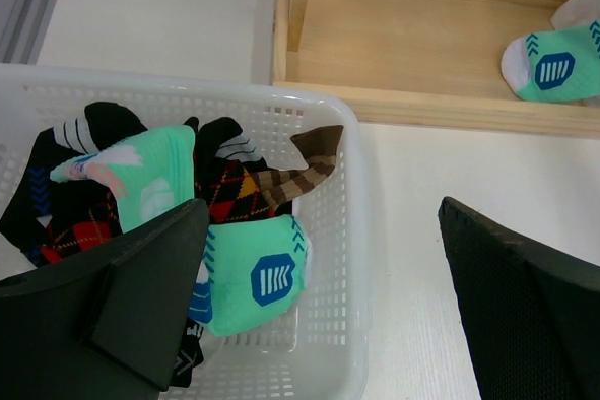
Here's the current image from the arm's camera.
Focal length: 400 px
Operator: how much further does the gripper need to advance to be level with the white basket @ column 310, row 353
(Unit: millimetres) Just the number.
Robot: 9
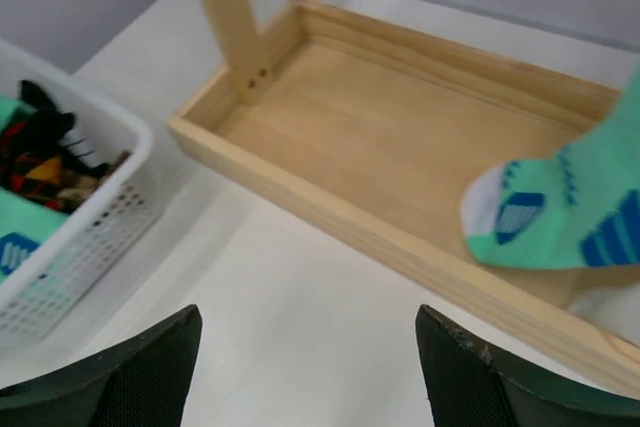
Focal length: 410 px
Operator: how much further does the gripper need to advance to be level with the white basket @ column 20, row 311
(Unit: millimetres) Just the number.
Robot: 108
